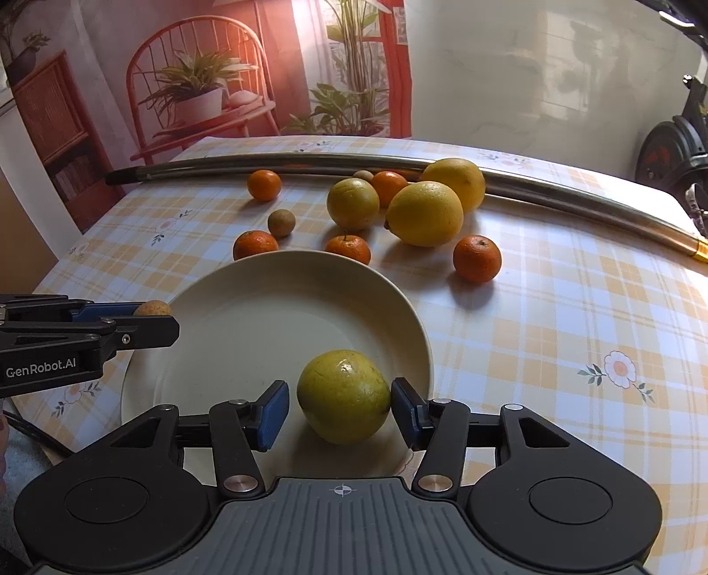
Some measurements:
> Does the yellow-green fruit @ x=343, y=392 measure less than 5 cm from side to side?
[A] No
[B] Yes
B
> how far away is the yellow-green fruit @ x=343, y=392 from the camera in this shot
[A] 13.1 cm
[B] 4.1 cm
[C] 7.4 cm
A
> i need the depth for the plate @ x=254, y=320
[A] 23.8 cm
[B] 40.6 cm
A
